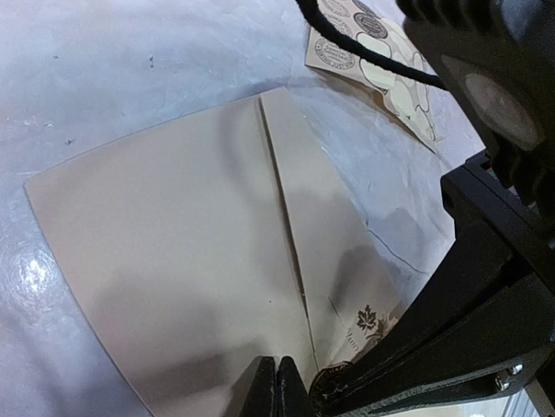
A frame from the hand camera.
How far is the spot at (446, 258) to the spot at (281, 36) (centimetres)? ~13.4 cm
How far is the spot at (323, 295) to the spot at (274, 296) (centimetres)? ~2.1 cm
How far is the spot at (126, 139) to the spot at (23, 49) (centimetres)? ~5.7 cm
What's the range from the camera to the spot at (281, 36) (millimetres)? The depth is 155 mm.
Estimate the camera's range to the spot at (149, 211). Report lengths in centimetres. I'd say 9.4 cm.
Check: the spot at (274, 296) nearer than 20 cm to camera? yes
